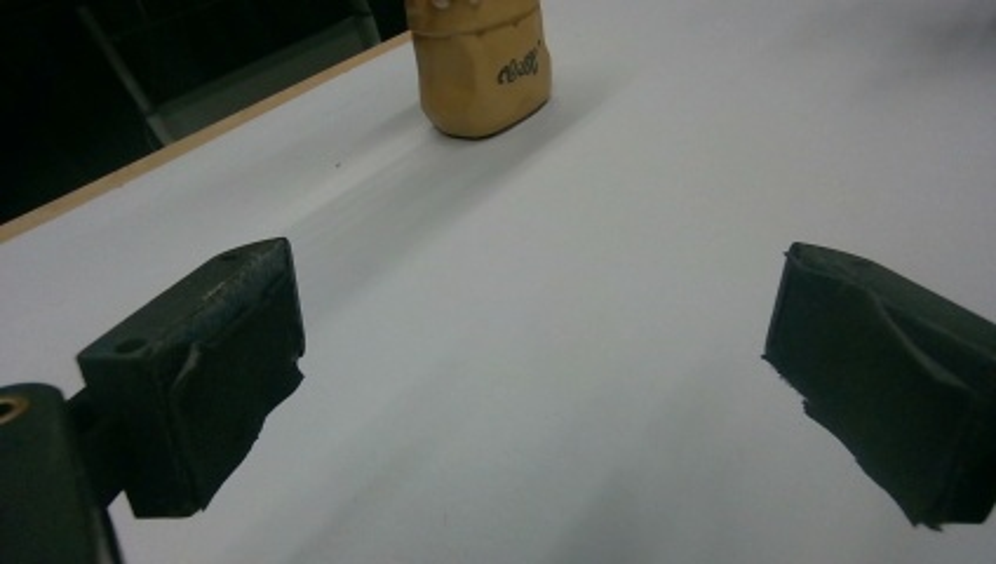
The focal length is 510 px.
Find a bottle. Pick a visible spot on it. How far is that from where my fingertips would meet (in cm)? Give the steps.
Where the fingertips would meet: pixel (543, 291), depth ≈ 11.2 cm
Bottle: pixel (482, 55), depth ≈ 27.4 cm
Ahead = object depth - fingertip depth = 27.4 - 11.2 = 16.2 cm
Right of the fingertips ≈ -1.8 cm
Down from the fingertips ≈ -12.4 cm
Distance = √(ahead² + right² + down²) = √(16.2² + (-1.8)² + (-12.4)²) = 20.5 cm
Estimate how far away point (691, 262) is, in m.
0.20
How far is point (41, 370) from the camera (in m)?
0.22
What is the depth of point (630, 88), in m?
0.32
